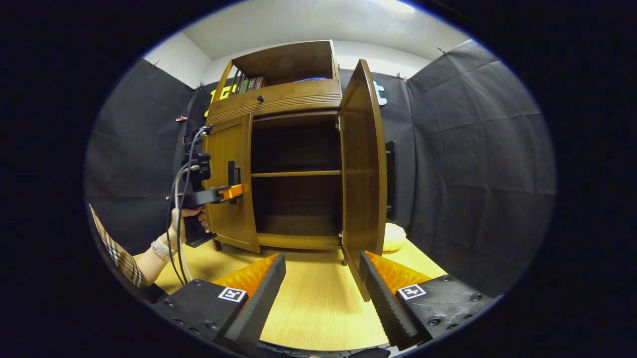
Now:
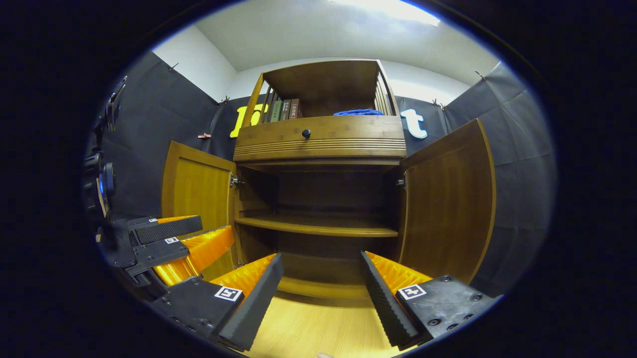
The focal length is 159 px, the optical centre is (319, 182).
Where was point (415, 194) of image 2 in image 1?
[345, 132]
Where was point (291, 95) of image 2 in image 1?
[257, 74]
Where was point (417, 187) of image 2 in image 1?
[345, 125]
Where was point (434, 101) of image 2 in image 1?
[397, 75]
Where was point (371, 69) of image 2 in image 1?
[325, 48]
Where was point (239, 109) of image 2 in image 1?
[212, 92]
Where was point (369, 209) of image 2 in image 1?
[326, 165]
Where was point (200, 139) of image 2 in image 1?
[177, 122]
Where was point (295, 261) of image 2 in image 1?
[265, 221]
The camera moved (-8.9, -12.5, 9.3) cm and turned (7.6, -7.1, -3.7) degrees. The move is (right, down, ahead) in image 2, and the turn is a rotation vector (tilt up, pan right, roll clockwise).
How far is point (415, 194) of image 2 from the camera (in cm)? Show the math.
Match in image 1: (345, 132)
Lens distortion: too large to triangulate
Depth ≈ 31.4 cm
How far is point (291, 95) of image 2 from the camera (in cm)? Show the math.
Match in image 1: (257, 74)
Lens distortion: too large to triangulate
Depth ≈ 79.1 cm
